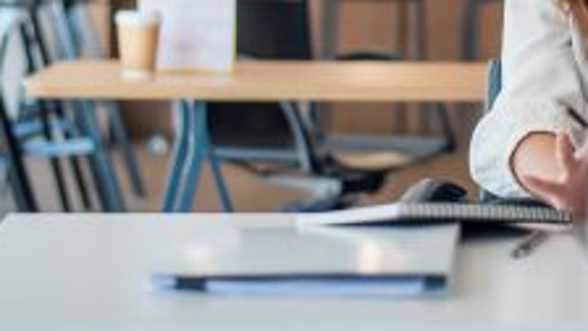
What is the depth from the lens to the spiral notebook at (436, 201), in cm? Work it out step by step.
Edge pixels: (299, 215), (570, 213)
Real span across the view ≈ 25.6 cm
Span in the image = √((570 - 299)² + (215 - 213)²) = 271 px
Focal length ≈ 1780 px
Depth = focal length × real span / span in the image = 1780 × 25.6 / 271 = 168.1 cm
